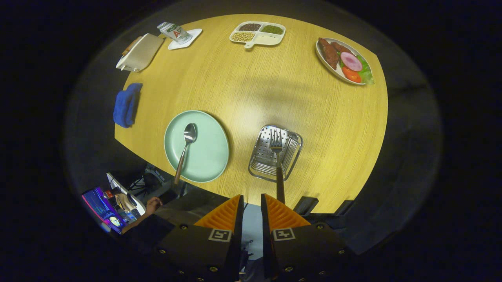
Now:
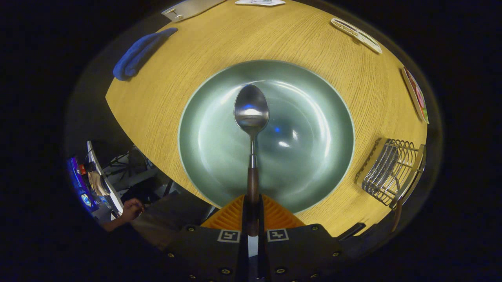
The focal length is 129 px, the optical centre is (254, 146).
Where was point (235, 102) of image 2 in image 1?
[180, 134]
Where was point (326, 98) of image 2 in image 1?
[212, 119]
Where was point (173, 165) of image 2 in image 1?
[169, 166]
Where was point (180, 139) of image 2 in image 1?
[167, 153]
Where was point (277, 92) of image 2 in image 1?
[194, 124]
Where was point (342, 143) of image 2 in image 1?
[225, 139]
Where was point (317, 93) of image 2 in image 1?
[208, 118]
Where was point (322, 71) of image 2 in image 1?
[213, 101]
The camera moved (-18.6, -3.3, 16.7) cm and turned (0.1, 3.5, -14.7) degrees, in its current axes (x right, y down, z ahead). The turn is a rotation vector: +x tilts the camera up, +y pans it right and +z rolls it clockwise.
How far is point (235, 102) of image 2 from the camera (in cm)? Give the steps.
In image 1: (180, 134)
Lens distortion: too large to triangulate
Depth by eye ≈ 14.0 cm
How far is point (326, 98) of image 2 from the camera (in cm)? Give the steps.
In image 1: (212, 119)
Lens distortion: too large to triangulate
Depth by eye ≈ 12.9 cm
